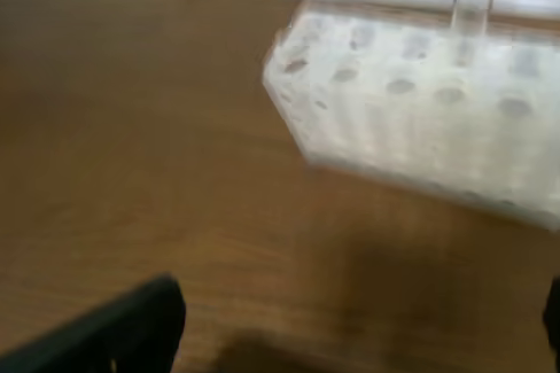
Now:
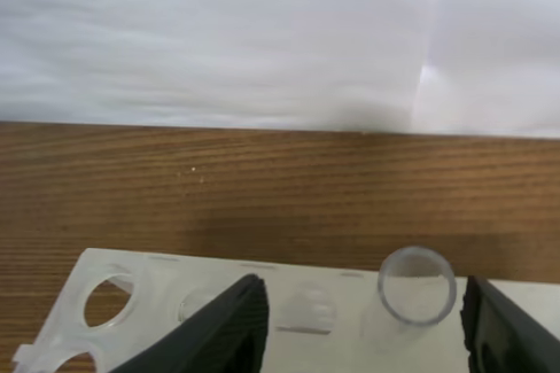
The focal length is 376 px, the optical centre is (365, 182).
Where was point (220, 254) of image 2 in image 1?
hidden
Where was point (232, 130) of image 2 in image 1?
[373, 3]
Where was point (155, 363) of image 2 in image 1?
on the gripper
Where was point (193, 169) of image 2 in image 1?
hidden
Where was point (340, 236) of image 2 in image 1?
hidden
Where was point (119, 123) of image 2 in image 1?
out of view
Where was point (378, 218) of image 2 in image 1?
hidden
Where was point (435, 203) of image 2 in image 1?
hidden
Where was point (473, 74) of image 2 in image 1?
out of view
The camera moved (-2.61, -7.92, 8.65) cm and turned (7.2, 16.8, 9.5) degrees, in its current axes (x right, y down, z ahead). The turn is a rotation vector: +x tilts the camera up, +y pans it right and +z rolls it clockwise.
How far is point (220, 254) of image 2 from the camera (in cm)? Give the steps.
In image 1: hidden, so can't triangulate
Depth ≈ 22.2 cm
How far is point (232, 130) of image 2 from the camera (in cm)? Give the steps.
In image 1: (373, 3)
Lens distortion: small
With the camera's turn undone = (373, 3) rotated by (-7.2, -16.8, -9.5) degrees = (237, 61)
Disparity in y = 61 − 130 = -69 px
Pixels from centre = 61 − 182 = -121 px
Depth = (focal length × move down − pixels from centre × move ahead) ÷ disparity = (376 × (-7.92) − (-121) × 8.65) ÷ (-69) = (-2977.92 − (-1046.65)) ÷ (-69) = -1931.27 ÷ (-69) = 28.0 cm
